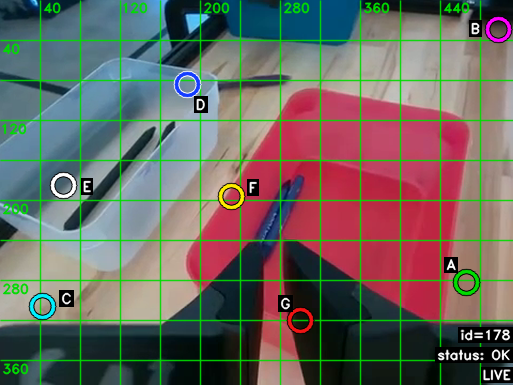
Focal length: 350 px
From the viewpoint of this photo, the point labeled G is 8.4 centimetres away.
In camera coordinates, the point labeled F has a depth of 21.6 centimetres.
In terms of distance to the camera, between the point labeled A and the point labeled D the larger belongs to the point labeled D.
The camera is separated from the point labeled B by 45.6 centimetres.
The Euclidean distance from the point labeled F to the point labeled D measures 16.2 centimetres.
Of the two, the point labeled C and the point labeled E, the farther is the point labeled E.
